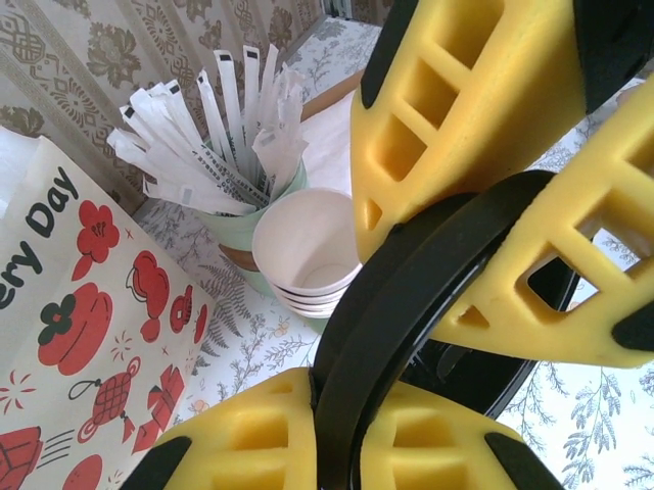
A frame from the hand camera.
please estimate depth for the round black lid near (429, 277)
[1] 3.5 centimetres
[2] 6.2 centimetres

2

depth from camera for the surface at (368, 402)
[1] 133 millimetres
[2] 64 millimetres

2

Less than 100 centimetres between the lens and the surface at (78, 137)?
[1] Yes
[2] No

1

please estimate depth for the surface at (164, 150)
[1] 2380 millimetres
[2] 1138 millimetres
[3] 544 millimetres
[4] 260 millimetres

4

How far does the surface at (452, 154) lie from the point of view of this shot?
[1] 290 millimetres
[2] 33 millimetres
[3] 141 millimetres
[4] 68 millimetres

4

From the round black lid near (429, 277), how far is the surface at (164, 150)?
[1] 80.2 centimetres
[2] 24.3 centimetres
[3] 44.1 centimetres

2

